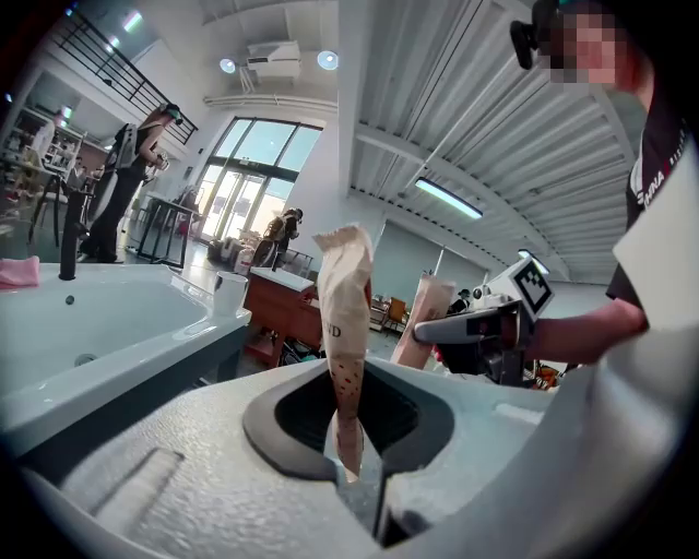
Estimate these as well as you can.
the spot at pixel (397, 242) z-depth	12.6 feet
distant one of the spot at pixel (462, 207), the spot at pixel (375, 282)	the spot at pixel (375, 282)
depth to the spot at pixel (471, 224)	9.6 feet
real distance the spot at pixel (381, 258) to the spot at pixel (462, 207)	6.8 feet
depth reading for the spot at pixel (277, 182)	12.5 feet
